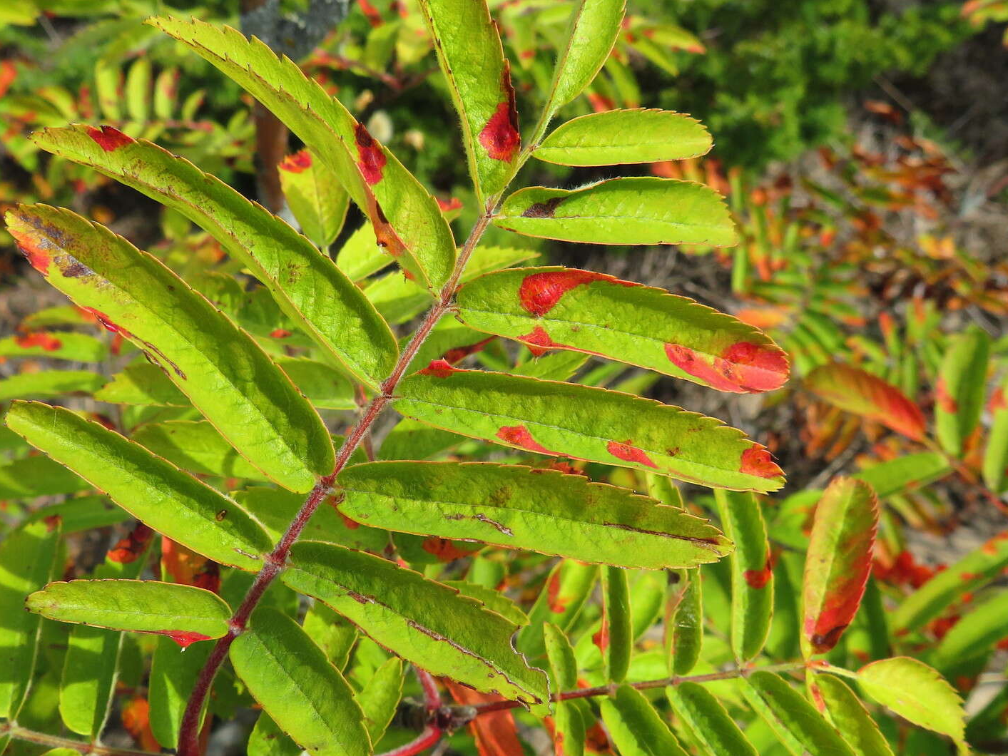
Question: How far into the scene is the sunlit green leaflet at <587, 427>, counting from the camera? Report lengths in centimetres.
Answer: 11.0 centimetres.

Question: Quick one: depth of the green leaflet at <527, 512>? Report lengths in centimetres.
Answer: 10.8 centimetres.

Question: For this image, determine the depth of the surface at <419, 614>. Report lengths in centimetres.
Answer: 10.9 centimetres.

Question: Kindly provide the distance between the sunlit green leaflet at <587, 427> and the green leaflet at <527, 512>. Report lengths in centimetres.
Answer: 1.3 centimetres.

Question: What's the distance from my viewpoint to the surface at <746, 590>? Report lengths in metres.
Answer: 0.153 metres.

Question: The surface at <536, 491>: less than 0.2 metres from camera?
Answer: Yep.

